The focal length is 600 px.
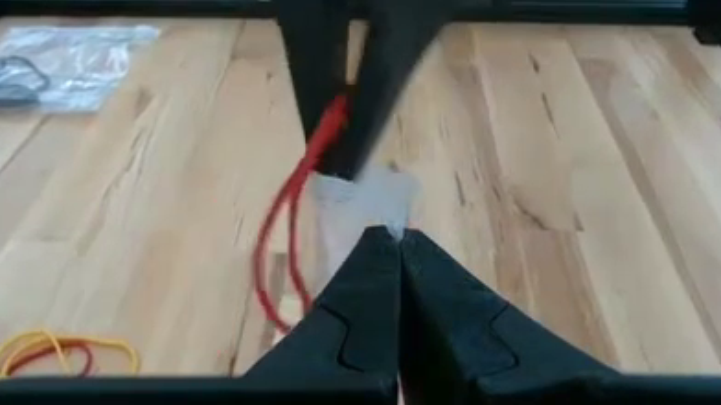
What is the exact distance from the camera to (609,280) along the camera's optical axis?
1.129ft

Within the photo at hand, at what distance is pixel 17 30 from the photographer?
22.97 inches

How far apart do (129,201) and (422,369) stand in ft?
1.154

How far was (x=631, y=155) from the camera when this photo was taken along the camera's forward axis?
0.429m

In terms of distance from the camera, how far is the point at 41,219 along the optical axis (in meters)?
0.378

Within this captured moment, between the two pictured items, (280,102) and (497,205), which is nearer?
(497,205)

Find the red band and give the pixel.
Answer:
(333, 135)

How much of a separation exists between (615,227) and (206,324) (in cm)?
25.1

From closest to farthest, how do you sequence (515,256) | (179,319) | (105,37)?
(179,319) → (515,256) → (105,37)

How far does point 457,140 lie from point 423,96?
0.065 meters

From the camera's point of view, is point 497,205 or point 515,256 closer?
point 515,256

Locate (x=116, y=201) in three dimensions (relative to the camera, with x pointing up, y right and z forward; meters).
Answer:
(0.001, -0.163, 0.392)

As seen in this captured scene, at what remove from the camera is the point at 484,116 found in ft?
1.528

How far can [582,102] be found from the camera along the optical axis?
1.580 ft

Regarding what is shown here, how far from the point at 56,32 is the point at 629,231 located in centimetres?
55.0

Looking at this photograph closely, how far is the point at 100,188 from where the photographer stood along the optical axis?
402 millimetres

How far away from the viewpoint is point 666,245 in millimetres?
364

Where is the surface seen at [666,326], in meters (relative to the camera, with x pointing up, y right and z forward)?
(-0.064, 0.160, 0.321)
